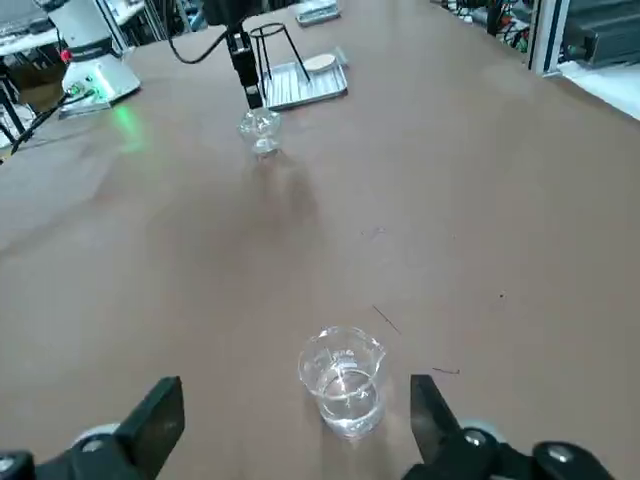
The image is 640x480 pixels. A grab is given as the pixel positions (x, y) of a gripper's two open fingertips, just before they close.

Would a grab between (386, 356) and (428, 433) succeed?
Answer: No

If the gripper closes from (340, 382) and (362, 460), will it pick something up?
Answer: Yes

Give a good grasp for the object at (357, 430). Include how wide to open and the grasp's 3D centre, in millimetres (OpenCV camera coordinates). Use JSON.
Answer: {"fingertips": [[296, 420], [403, 392]], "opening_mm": 89, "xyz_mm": [23, 133, 311]}

